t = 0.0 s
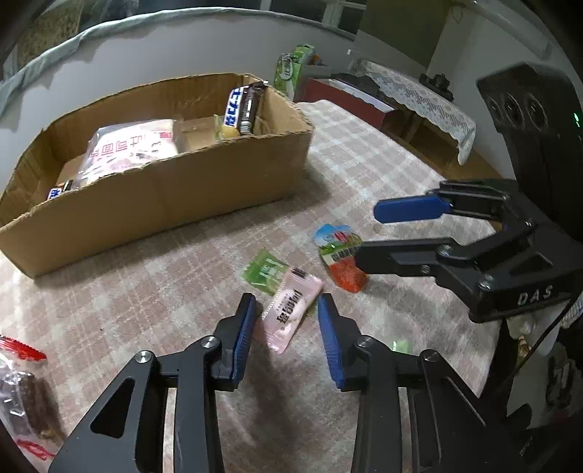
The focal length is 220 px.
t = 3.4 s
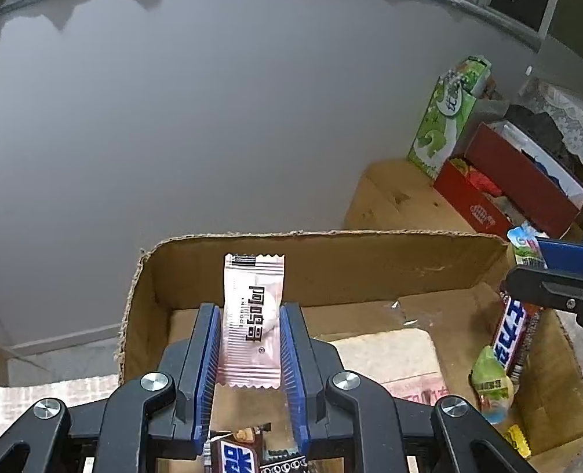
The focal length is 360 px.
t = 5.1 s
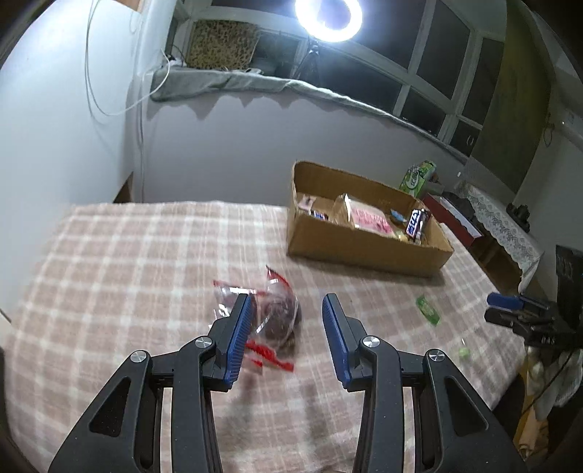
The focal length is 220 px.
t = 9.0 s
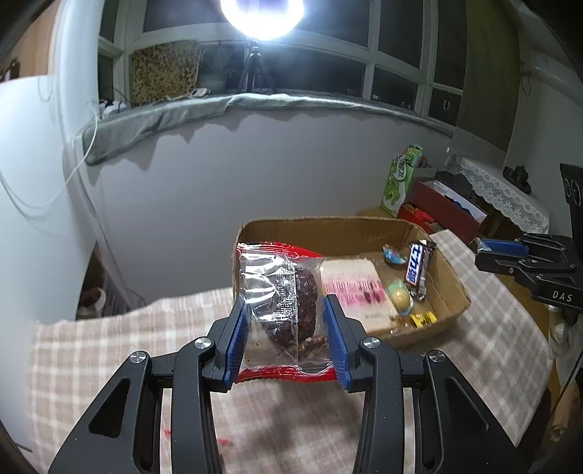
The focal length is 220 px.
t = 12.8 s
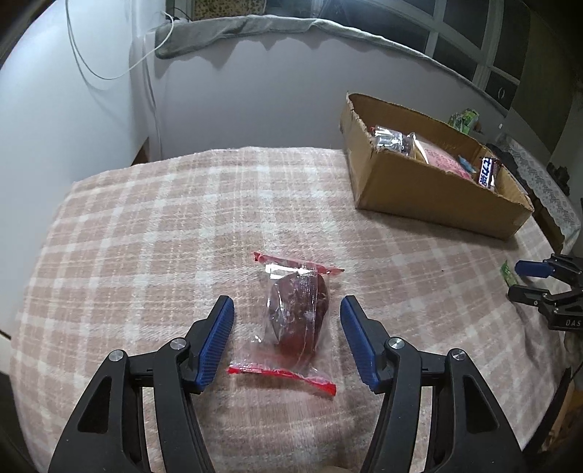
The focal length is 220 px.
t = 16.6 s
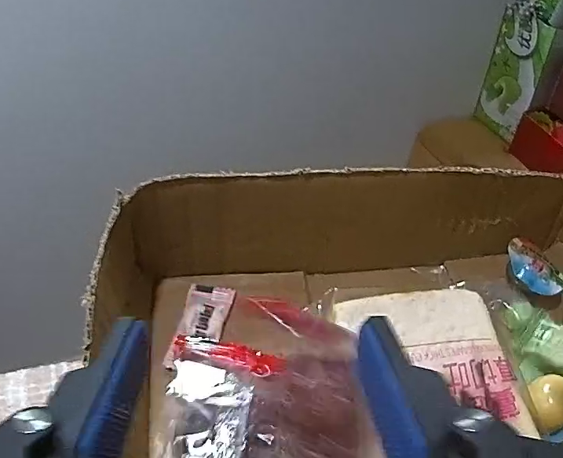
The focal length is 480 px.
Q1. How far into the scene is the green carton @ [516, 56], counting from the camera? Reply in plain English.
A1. The camera is 0.749 metres from the green carton @ [516, 56].

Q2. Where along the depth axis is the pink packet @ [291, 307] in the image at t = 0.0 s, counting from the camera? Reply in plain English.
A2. 0.124 metres.

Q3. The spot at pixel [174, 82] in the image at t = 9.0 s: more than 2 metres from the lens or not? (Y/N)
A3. N

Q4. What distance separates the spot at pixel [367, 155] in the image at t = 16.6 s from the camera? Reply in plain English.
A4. Somewhere near 0.820 metres.

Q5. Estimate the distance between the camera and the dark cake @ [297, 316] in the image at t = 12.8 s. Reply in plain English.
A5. 0.105 metres from the camera.

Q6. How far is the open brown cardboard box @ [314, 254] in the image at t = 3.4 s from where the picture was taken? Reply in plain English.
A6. The camera is 0.206 metres from the open brown cardboard box @ [314, 254] in the image at t = 3.4 s.

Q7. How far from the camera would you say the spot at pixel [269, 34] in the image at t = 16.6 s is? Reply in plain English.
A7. Its depth is about 0.581 metres.

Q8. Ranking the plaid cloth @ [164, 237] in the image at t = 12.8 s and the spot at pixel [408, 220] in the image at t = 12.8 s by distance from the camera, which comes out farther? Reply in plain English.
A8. Probably the spot at pixel [408, 220] in the image at t = 12.8 s.

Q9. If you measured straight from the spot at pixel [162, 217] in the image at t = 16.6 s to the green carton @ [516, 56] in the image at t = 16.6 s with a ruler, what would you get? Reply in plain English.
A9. ~0.772 metres

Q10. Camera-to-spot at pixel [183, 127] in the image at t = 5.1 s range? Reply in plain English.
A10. Depth: 0.562 metres.

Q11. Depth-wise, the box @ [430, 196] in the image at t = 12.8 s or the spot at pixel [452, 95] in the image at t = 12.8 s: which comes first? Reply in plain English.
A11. The box @ [430, 196] in the image at t = 12.8 s is nearer.

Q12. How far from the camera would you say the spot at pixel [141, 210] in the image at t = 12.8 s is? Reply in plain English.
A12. 0.169 metres or so.

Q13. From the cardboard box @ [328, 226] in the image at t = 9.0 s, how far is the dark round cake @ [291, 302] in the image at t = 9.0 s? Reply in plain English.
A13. Looks like 0.207 metres.

